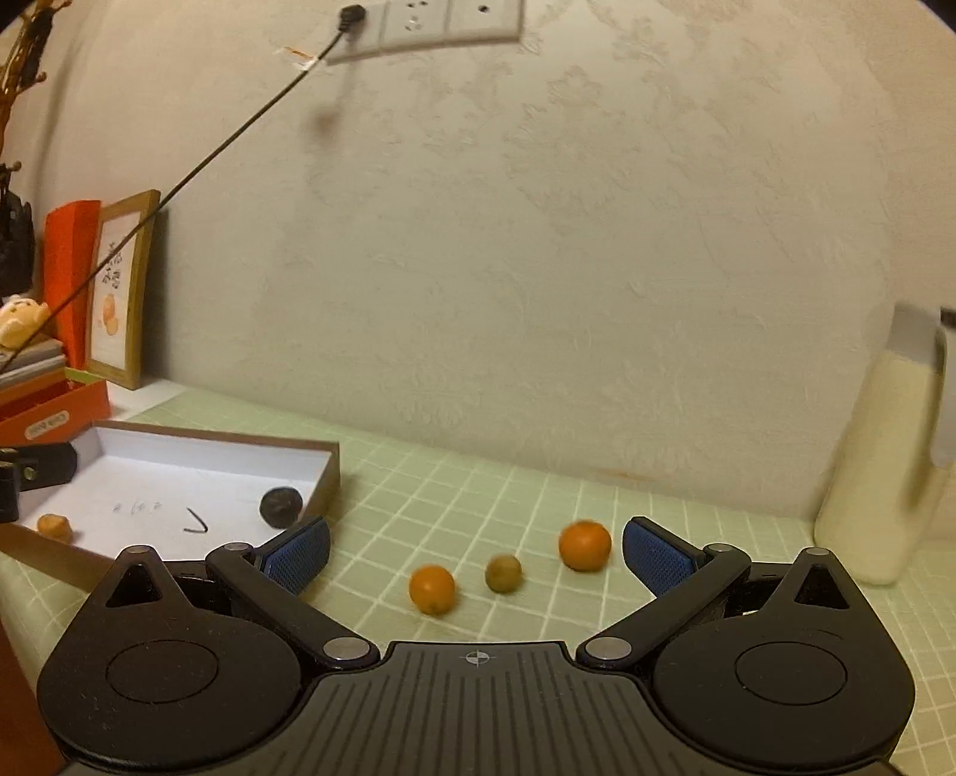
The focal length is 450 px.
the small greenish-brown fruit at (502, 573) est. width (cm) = 2.8
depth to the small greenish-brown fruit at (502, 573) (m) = 0.303
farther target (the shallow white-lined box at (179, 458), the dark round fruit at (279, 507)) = shallow white-lined box
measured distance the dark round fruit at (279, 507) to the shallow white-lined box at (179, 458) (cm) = 17.5
